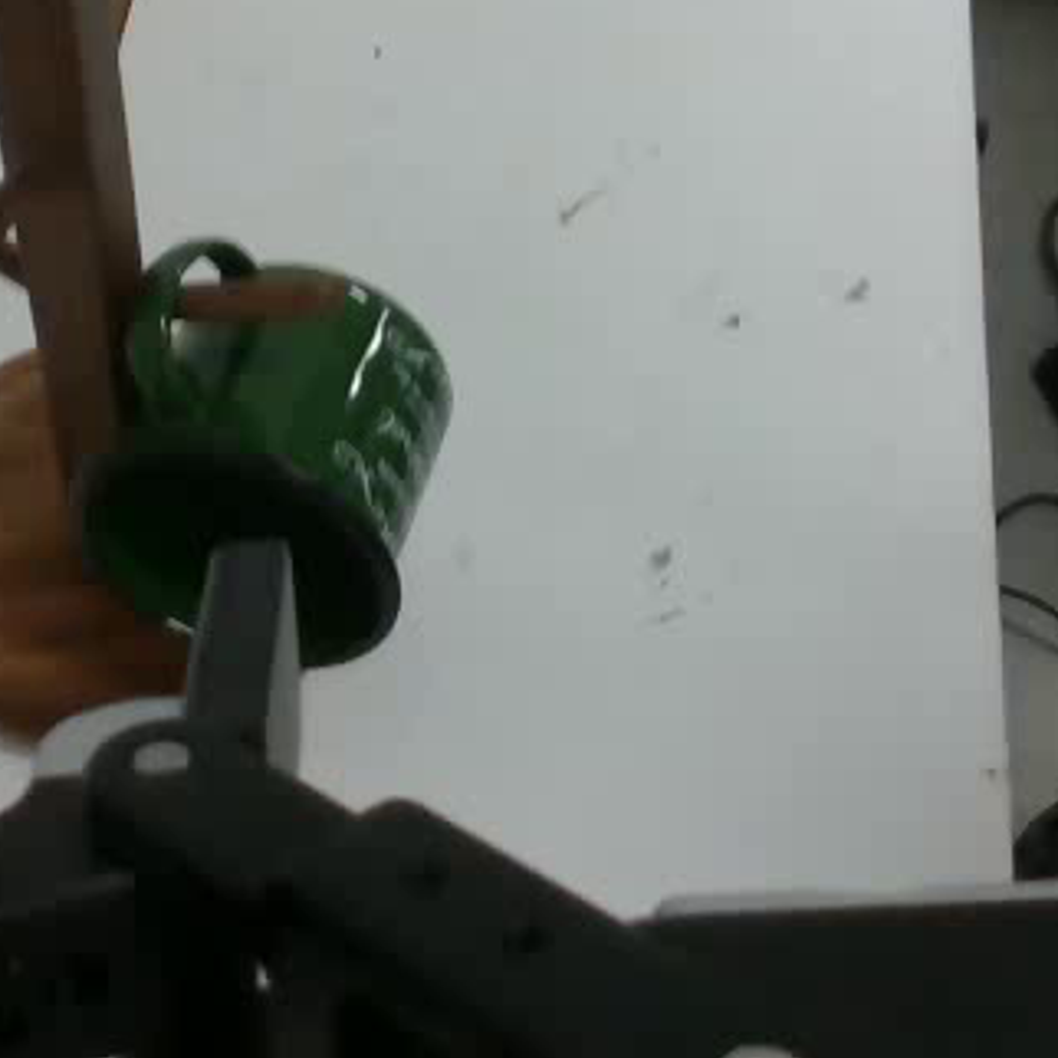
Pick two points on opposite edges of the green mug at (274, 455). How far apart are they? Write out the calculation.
True span ≈ 7.6 cm
Edge pixels: (137, 414), (417, 498)
Span in pixels = √((417 − 137)² + (498 − 414)²) = 292 px
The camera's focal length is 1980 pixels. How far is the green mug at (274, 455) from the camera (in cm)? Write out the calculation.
Distance from the camera = focal length × true span / span in pixels = 1980 × 7.6 / 292 = 51.5 cm
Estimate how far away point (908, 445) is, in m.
0.67
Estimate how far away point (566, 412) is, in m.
0.67
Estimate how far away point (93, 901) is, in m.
0.13
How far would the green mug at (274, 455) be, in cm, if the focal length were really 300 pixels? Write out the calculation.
Distance from the camera = focal length × true span / span in pixels = 300 × 7.6 / 292 = 7.8 cm
